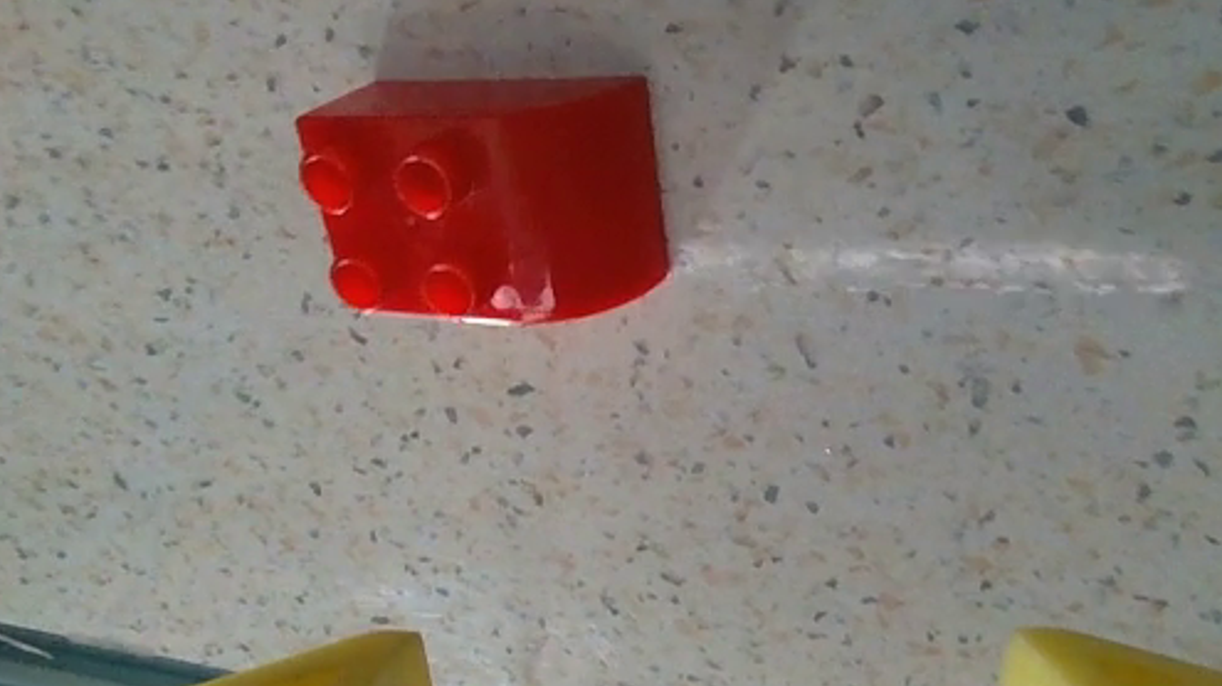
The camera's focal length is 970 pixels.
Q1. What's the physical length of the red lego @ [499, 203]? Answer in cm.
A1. Around 4.9 cm.

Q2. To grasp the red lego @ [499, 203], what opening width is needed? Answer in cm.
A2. Around 3.5 cm.

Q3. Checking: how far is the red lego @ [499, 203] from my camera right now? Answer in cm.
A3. Around 13.3 cm.

